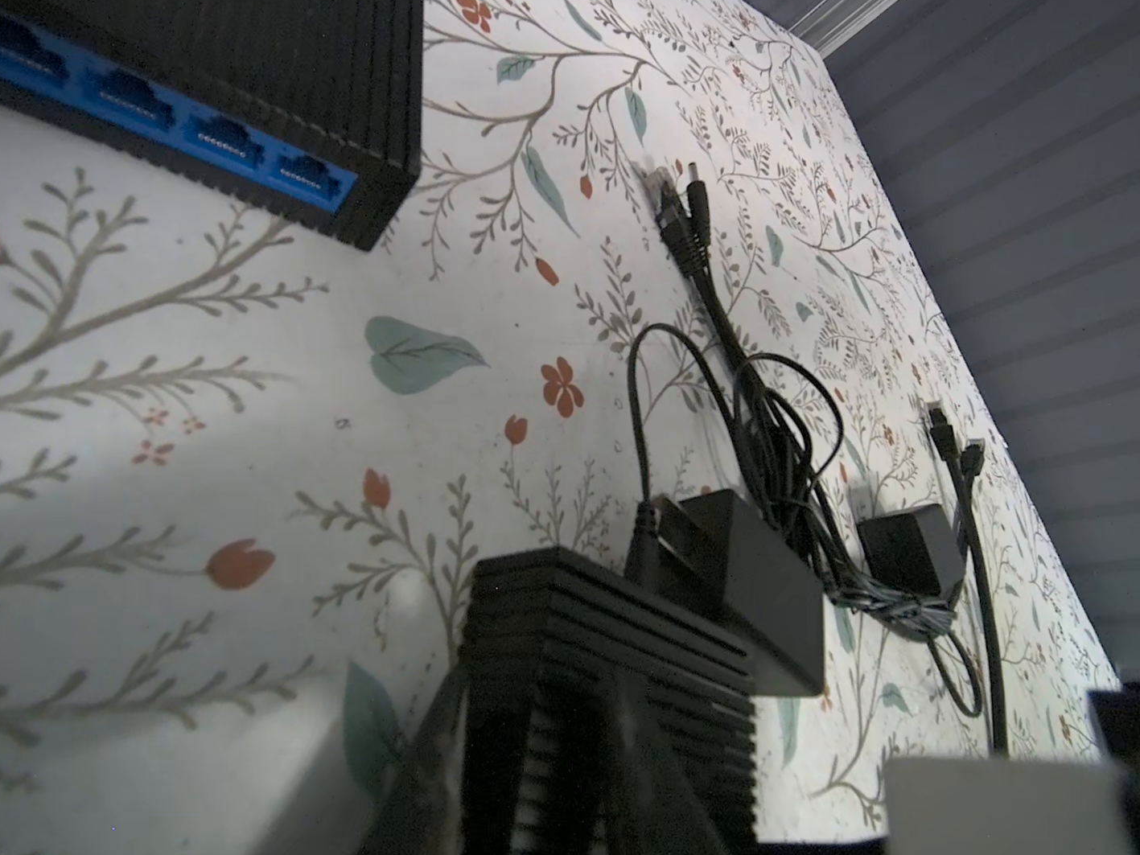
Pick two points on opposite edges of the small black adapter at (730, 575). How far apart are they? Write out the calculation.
Actual size ≈ 6.6 cm
Edge pixels: (660, 502), (823, 672)
Size in the image = √((823 - 660)² + (672 - 502)²) = 236 px
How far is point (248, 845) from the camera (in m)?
0.08
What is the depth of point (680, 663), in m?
0.11
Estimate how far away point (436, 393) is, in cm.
13.0
